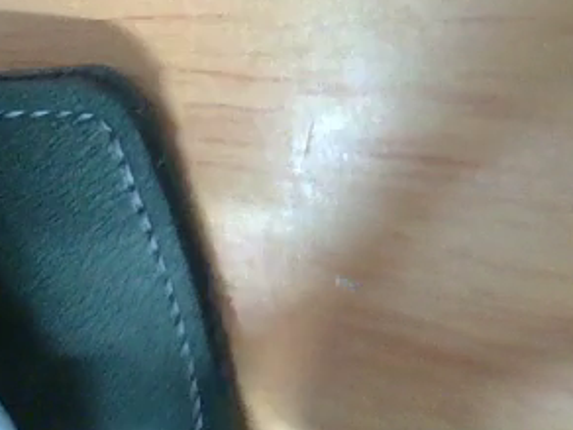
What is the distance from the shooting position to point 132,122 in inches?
2.89

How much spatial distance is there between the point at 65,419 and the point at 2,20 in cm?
5.8

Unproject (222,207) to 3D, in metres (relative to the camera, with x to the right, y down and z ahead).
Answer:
(-0.007, -0.001, 0.078)

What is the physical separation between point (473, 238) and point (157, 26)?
0.033 meters

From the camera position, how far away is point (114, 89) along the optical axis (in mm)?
73

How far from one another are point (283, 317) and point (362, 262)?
0.046 feet

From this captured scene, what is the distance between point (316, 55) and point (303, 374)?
3.9 cm

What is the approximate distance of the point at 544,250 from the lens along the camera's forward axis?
0.064 m

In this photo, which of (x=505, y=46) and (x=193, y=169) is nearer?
(x=505, y=46)

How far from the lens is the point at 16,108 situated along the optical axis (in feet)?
0.258

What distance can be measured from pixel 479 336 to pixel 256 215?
0.078 ft

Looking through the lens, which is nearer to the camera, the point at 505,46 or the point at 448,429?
the point at 505,46

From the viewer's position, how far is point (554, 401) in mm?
72

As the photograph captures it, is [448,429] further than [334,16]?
Yes

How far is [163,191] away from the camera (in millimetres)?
77

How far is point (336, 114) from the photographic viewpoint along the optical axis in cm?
6.6

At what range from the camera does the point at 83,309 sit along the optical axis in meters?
0.091

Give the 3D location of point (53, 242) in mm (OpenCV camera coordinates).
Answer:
(-27, 3, 87)

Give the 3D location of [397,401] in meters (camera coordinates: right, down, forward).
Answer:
(0.012, 0.020, 0.082)

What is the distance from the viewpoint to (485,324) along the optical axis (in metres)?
0.071
